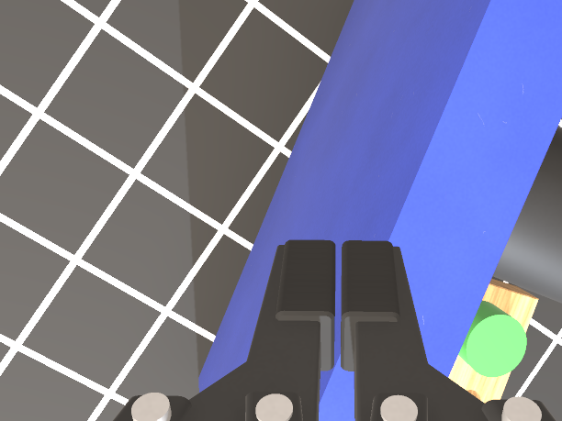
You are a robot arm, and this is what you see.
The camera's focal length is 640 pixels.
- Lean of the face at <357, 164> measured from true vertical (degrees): 0
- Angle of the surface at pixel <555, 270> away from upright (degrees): 53
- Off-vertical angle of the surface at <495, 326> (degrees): 90
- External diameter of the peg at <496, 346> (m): 0.028
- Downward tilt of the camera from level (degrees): 77
